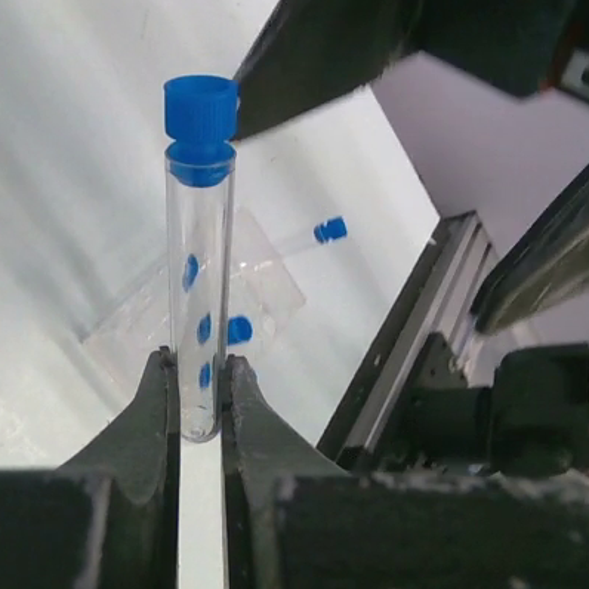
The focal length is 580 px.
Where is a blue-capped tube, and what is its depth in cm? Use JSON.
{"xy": [200, 101], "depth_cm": 9.4}
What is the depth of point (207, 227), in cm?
10.8
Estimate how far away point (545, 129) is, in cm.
59.4
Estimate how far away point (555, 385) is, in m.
0.398
